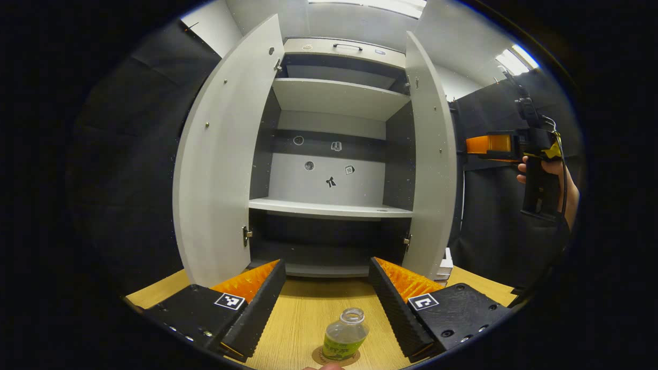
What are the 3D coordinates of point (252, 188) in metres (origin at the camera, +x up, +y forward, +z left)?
(-0.012, 0.454, 0.218)

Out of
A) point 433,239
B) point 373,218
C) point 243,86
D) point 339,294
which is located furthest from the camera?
point 373,218

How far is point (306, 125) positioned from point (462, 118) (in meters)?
1.206

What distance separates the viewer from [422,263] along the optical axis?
338mm

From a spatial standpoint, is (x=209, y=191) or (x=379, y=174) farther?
(x=379, y=174)

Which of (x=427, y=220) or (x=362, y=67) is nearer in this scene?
(x=427, y=220)

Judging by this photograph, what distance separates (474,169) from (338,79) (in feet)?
3.501

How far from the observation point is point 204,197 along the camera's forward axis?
0.196 metres

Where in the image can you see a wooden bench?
(303, 317)

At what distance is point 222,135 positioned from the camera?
0.227 meters

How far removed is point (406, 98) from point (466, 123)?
35.59 inches

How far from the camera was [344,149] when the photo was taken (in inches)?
27.20

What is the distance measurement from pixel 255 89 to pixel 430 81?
463 millimetres

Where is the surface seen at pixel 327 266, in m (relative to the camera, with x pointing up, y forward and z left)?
(-0.267, 0.445, 0.005)

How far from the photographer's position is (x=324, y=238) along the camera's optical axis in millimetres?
666

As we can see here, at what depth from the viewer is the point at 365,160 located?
70.4 cm

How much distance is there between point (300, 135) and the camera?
668 millimetres

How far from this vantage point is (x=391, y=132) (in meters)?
0.638
